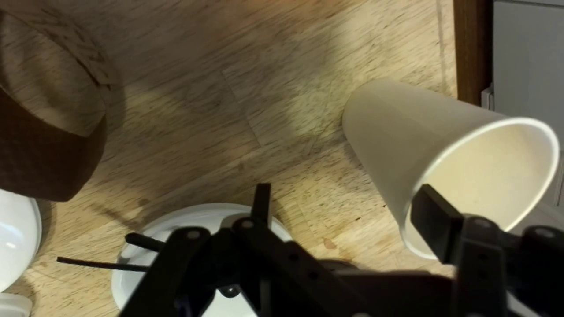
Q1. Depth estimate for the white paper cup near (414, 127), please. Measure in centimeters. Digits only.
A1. 17.2

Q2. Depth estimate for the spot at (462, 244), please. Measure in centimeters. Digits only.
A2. 10.1

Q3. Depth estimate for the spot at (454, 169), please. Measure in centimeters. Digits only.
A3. 21.8

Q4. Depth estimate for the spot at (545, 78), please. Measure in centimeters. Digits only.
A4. 91.0

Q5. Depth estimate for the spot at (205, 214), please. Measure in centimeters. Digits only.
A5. 21.8

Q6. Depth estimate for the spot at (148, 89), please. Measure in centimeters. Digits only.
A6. 20.4

